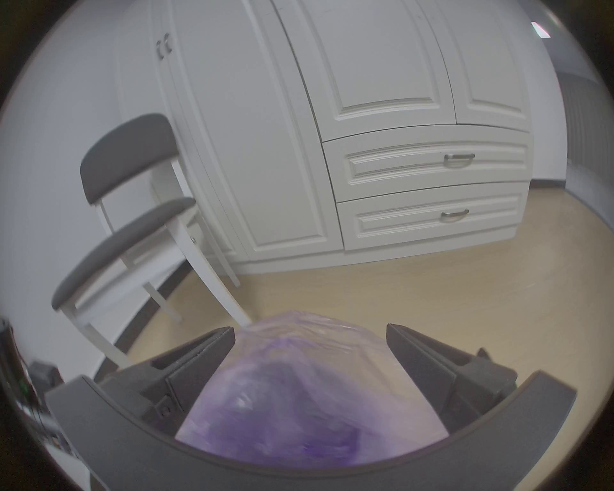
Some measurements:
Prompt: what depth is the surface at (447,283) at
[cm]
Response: 42.9 centimetres

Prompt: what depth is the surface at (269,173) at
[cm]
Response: 47.8 centimetres

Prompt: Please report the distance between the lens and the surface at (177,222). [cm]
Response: 22.4 centimetres

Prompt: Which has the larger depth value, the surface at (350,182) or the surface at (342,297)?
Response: the surface at (342,297)

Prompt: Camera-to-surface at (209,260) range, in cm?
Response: 76.3 centimetres

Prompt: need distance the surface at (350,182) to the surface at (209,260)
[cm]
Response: 73.5 centimetres

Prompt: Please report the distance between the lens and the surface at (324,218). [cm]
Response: 53.9 centimetres

